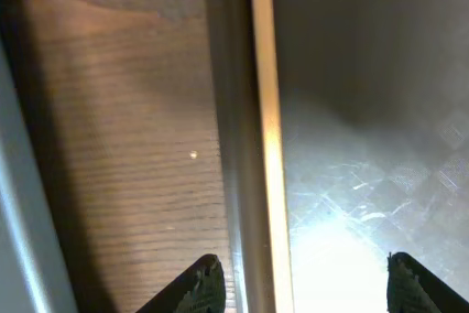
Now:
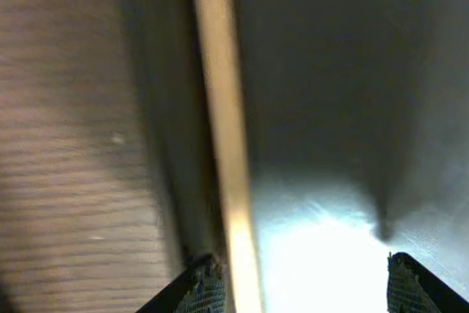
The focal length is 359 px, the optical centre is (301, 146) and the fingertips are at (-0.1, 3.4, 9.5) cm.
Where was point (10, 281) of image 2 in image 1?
[103, 263]
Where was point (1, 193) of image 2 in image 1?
[107, 194]
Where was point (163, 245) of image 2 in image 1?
[221, 234]
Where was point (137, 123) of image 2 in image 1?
[207, 144]
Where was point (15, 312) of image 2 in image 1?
[103, 289]
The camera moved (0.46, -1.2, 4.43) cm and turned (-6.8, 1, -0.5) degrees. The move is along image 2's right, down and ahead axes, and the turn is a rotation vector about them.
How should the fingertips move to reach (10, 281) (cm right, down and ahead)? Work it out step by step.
In image 1: (103, 263)
Lens distortion: small
Without the rotation = (103, 263) rotated by (6.8, -1, 0.5) degrees = (100, 217)
Parallax in x = 100 - 10 = 90 px
Pixels from centre = 100 - 301 = -201 px
Depth = (focal length * move right - pixels from centre * move ahead) / parallax = (359 * 0.46 - (-201) * 4.43) / 90 = (165.14 - (-890.43)) / 90 = 1055.57 / 90 = 11.7 cm
Right of the camera = (x - centre x) * depth / focal length = (10 - 301) * 11.7 / 359 = -9.5 cm
Down from the camera = (y - centre y) * depth / focal length = (281 - 146) * 11.7 / 359 = 4.4 cm
Offset = (right, down, depth) - fingertips = (-9.5, 4.4, 11.7) - (-0.1, 3.4, 9.5) = (-9.4, 1.0, 2.2) cm
Between the fingers? no
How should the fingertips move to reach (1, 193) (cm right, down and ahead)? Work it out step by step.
In image 1: (107, 194)
Lens distortion: small
Without the rotation = (107, 194) rotated by (6.8, -1, 0.5) degrees = (100, 150)
Parallax in x = 100 - 1 = 99 px
Pixels from centre = 100 - 301 = -201 px
Depth = (focal length * move right - pixels from centre * move ahead) / parallax = (359 * 0.46 - (-201) * 4.43) / 99 = (165.14 - (-890.43)) / 99 = 1055.57 / 99 = 10.7 cm
Right of the camera ~ -9.1 cm
Down from the camera ~ 1.4 cm
Offset = (right, down, depth) - fingertips = (-9.1, 1.4, 10.7) - (-0.1, 3.4, 9.5) = (-9.0, -2.0, 1.2) cm
Between the fingers? no
